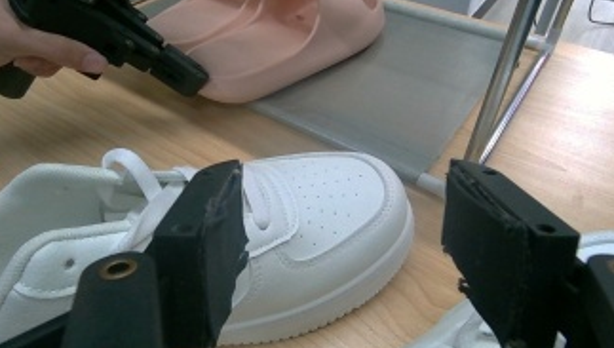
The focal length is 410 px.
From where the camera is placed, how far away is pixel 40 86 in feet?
1.334

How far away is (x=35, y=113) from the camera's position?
14.83 inches

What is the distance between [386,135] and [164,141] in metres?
0.185

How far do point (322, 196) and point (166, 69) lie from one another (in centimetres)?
17.6

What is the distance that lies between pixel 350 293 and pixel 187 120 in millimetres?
222

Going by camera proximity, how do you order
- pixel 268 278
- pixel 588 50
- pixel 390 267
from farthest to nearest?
pixel 588 50, pixel 390 267, pixel 268 278

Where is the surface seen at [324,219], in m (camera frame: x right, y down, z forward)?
(0.009, 0.023, 0.208)

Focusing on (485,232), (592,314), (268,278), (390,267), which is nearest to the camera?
(592,314)

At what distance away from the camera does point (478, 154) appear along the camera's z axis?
0.258 m

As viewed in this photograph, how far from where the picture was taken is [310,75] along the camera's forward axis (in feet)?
1.301

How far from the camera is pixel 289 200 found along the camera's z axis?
209 mm

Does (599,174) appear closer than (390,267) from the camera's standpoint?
No

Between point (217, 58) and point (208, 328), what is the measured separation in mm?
338

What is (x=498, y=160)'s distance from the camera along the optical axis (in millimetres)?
322

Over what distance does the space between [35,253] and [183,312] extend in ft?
0.328

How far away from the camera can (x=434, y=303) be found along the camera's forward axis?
0.240 meters

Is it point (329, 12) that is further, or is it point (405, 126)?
point (329, 12)

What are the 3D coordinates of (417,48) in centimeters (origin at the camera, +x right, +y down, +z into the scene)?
(11.8, -13.4, 43.7)

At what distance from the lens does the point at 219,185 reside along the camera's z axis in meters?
0.092

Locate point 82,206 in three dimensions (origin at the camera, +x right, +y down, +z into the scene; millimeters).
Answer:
(-109, 16, 201)

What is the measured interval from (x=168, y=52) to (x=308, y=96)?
0.129 meters

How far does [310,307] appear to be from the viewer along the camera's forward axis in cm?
21.2

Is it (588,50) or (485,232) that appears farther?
(588,50)
